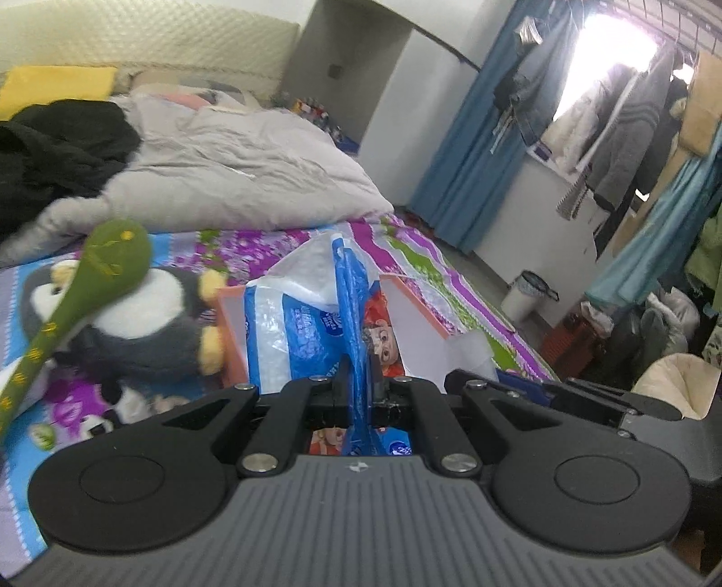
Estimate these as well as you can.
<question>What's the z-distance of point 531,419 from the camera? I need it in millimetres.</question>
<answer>Roughly 78 millimetres from the viewpoint.</answer>
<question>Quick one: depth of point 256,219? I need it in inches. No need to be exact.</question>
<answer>The camera is 27 inches from point 256,219.</answer>
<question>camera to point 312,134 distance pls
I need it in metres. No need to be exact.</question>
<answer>Depth: 1.27 metres.</answer>
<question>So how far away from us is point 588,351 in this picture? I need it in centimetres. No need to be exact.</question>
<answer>That's 140 centimetres.</answer>
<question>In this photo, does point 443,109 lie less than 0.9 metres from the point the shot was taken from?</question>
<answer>No.</answer>
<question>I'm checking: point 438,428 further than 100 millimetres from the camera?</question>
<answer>No.</answer>
